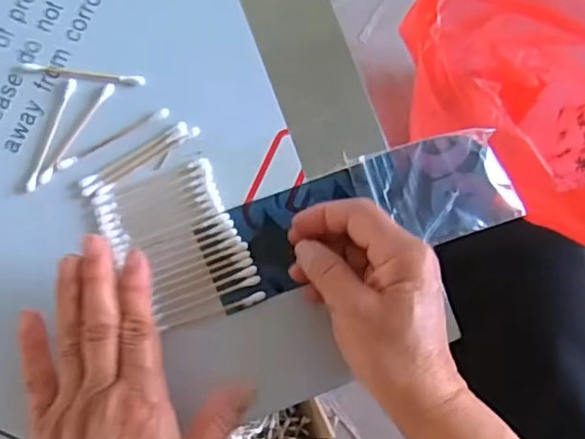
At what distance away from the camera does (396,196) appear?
0.374 meters

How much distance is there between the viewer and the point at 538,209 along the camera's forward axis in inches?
23.33

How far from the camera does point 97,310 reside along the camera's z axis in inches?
12.42

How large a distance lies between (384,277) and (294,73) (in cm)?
15.5

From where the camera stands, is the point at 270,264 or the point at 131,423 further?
the point at 270,264

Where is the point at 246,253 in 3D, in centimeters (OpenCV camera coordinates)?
(-2.8, 2.1, 36.5)

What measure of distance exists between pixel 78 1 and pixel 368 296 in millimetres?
261

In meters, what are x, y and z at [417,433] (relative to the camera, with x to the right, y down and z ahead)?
(0.060, 0.103, 0.286)

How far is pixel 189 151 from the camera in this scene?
371 mm

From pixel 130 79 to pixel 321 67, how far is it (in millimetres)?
121

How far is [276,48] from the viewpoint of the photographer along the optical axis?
385 mm

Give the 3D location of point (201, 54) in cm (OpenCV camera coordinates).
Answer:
(-5.8, -10.5, 37.9)

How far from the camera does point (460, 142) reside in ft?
1.274

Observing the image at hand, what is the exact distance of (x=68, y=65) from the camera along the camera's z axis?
0.375 m

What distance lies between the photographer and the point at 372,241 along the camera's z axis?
0.310 metres

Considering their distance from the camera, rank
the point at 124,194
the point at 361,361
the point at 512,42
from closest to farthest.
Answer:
the point at 361,361
the point at 124,194
the point at 512,42

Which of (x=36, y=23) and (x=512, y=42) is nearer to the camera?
(x=36, y=23)

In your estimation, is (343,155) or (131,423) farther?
(343,155)

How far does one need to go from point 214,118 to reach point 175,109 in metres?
0.025

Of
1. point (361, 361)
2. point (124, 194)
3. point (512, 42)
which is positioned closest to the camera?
point (361, 361)

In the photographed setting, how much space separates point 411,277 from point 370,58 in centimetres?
63.5

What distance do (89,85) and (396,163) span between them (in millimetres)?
199

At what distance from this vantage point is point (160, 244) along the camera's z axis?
360mm
